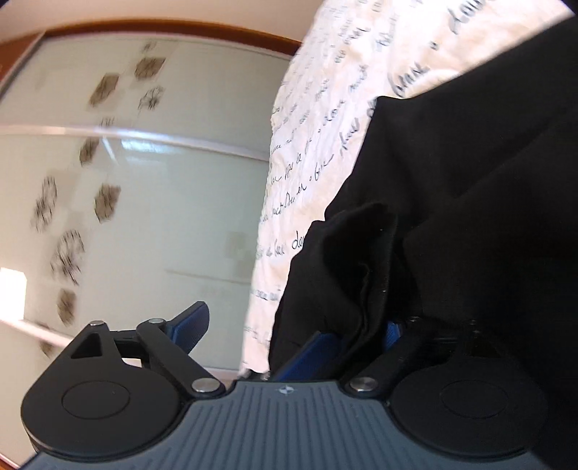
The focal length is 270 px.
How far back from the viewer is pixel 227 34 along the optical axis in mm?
1093

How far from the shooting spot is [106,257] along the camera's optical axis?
0.730 metres

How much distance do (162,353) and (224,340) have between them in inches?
31.22

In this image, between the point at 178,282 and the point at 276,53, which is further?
the point at 276,53

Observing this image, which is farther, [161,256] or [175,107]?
[175,107]

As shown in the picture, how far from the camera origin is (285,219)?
41.3 cm

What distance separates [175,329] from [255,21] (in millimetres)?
1536

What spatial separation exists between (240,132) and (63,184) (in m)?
0.724

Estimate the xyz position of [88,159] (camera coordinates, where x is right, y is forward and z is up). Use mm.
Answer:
(-734, 764, 313)

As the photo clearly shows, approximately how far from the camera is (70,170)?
2.407ft

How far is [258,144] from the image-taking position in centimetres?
101.0

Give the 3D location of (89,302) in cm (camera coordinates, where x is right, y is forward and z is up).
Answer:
(-63.1, 68.1, -18.2)

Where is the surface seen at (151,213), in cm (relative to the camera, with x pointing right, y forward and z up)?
(-44.6, 80.9, 10.3)

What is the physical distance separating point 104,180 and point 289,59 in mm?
1088

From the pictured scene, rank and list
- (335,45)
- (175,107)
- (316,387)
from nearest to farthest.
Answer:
(316,387)
(335,45)
(175,107)

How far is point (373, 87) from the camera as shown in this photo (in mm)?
213

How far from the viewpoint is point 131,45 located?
952 mm

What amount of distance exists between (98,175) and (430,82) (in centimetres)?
100.0

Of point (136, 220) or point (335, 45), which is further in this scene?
point (136, 220)

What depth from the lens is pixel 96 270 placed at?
2.332 feet

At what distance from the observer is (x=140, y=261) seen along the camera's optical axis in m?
0.768

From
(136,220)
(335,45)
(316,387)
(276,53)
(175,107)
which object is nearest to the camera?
(316,387)

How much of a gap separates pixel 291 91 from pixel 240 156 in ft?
1.513
